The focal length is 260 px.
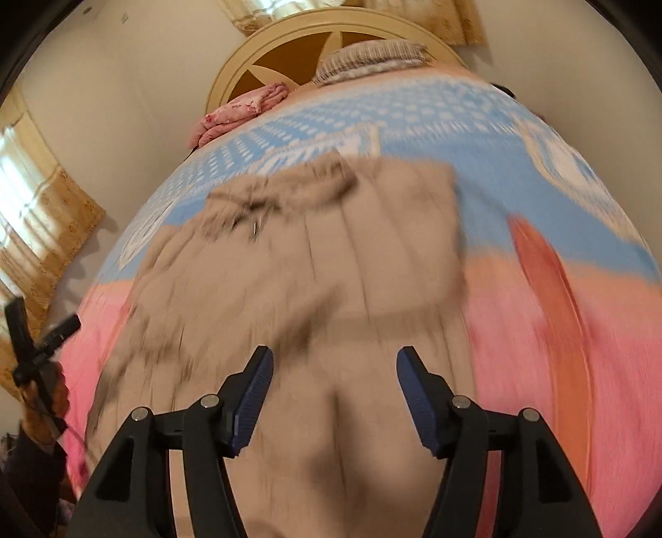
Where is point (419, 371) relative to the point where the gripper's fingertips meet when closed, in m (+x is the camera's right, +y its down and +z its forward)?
(0.032, -0.003, -0.039)

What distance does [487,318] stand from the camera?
0.578 feet

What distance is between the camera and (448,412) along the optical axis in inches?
2.69

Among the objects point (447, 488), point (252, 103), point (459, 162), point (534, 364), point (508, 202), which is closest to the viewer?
point (447, 488)

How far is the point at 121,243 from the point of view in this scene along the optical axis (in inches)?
29.47

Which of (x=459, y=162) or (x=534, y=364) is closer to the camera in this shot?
(x=534, y=364)

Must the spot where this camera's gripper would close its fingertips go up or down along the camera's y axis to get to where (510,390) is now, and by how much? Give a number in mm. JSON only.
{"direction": "down", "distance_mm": 40}

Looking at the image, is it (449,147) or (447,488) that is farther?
(449,147)

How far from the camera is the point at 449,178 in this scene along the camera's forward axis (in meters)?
0.256

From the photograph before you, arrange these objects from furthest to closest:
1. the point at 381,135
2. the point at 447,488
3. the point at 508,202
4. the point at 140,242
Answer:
1. the point at 140,242
2. the point at 381,135
3. the point at 508,202
4. the point at 447,488

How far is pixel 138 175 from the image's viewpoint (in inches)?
59.95

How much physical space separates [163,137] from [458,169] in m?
2.553

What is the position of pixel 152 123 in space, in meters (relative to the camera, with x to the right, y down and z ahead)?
(-1.666, -1.481, 1.538)

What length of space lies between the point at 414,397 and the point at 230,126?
4.771ft

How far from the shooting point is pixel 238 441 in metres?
0.063

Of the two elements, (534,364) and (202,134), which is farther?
(202,134)

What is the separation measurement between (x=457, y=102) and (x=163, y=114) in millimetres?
2337

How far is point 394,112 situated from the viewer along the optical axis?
0.502m

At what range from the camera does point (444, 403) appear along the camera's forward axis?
73 mm

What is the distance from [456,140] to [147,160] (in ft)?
7.746

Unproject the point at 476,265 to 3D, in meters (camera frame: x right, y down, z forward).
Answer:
(0.131, -0.017, 0.206)

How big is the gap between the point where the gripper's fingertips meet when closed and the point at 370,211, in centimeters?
17.0

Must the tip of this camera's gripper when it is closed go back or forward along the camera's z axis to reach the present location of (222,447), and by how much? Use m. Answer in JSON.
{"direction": "back", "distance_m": 0.070}

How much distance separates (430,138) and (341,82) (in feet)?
3.245

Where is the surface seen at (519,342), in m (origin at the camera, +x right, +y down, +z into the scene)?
(0.145, 0.045, 0.155)

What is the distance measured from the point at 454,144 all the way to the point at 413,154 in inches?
3.06

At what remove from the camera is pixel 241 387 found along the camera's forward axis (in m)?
0.081
